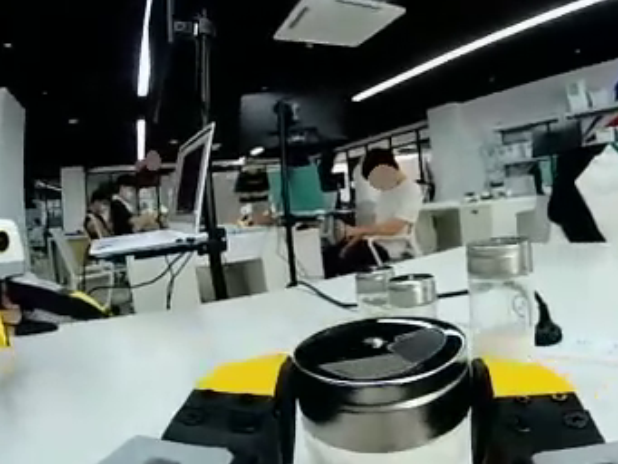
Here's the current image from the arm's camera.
Along the camera's viewing axis, pixel (205, 278) is 2.41 m out.
The distance from the camera to pixel (294, 178) is 2.05 m.
The distance separating pixel (319, 278) and pixel (395, 4) is roughly 2.38 m.
